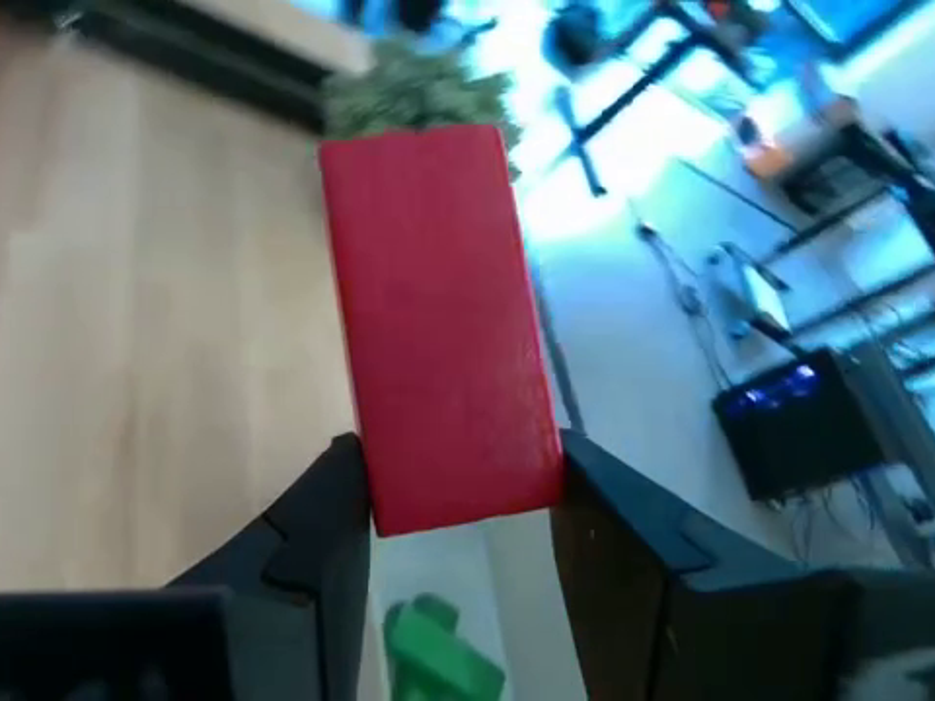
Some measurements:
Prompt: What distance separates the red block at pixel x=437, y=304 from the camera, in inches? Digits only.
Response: 4

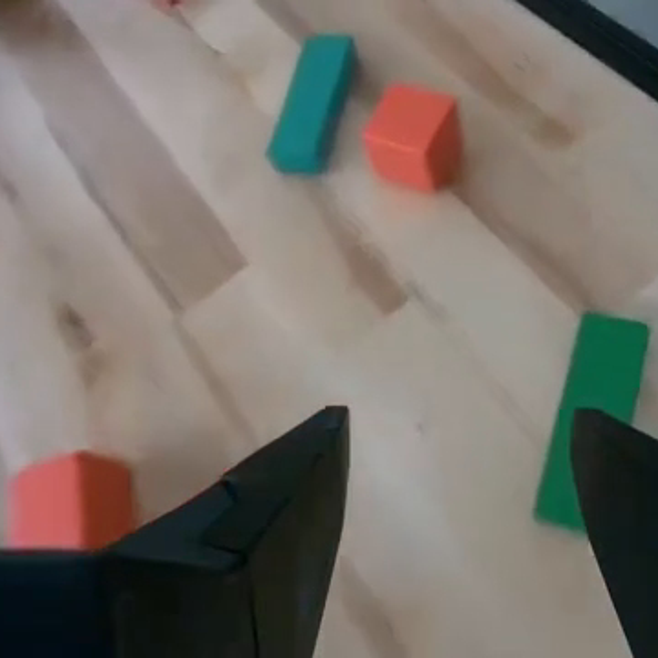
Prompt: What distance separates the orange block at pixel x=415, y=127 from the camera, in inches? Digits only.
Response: 9

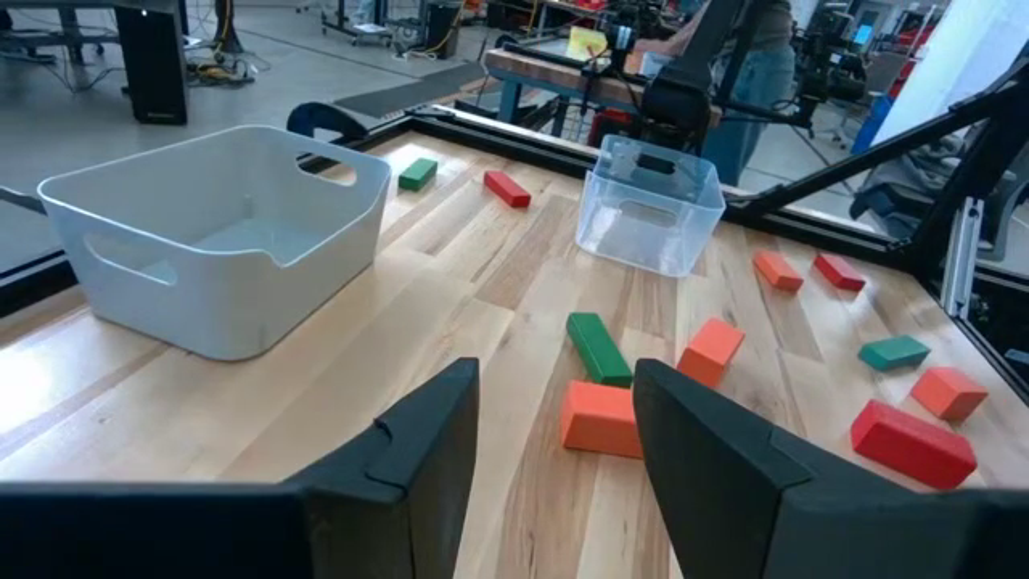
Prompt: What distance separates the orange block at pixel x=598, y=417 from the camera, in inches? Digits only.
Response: 12

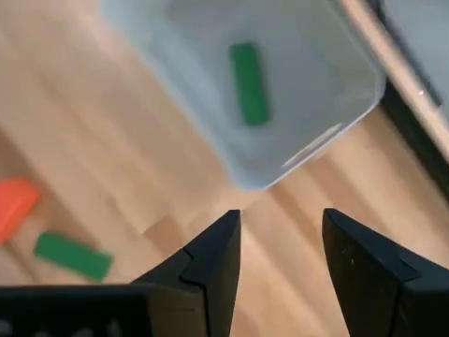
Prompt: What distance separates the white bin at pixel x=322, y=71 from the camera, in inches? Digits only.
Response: 12

